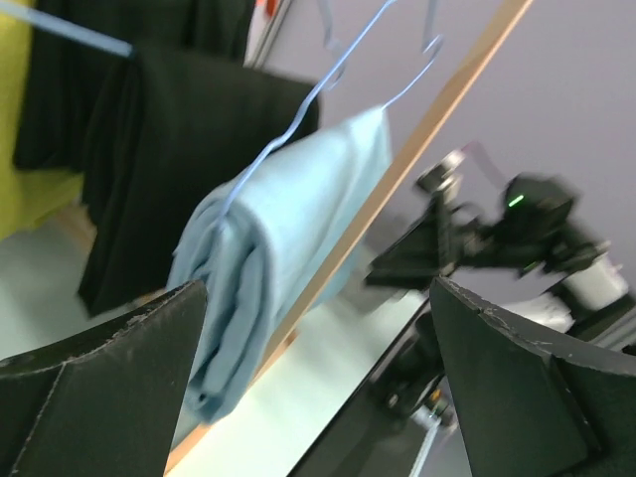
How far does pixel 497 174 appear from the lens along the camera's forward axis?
0.801 m

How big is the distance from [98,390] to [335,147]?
0.270 m

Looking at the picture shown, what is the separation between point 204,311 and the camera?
0.495 ft

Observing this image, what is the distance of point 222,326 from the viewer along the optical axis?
266mm

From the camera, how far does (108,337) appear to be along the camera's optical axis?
0.291ft

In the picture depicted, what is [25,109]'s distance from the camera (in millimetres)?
305

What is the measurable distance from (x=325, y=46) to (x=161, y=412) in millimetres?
949

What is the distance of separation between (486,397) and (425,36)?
33.62 inches

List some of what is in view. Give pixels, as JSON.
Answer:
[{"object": "hanger", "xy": [317, 90]}]

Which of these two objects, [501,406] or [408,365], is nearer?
[501,406]

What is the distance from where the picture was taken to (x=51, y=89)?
0.301m

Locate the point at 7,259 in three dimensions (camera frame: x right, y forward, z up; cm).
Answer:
(-37.1, 45.4, -2.2)

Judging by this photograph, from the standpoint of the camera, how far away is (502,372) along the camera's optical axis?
0.301 feet

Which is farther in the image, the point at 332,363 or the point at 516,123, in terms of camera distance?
the point at 516,123

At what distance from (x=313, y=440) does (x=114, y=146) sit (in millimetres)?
405

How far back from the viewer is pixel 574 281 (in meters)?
0.480

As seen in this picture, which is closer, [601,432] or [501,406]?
[601,432]

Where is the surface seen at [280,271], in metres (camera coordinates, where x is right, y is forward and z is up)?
(-0.027, 0.261, -0.020)
